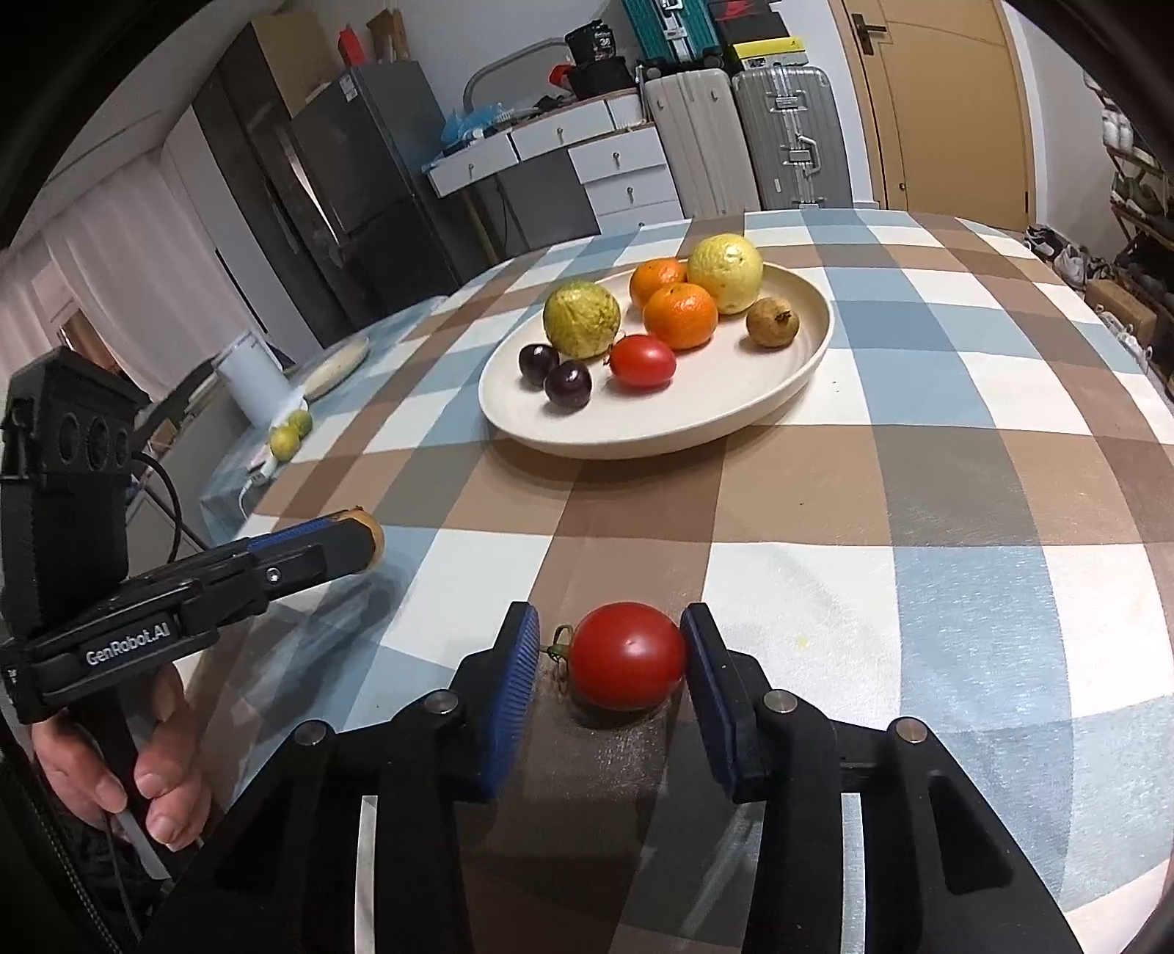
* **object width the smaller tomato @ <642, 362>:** 3 cm.
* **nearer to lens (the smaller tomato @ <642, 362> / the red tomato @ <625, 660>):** The red tomato.
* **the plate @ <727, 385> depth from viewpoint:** 21 cm.
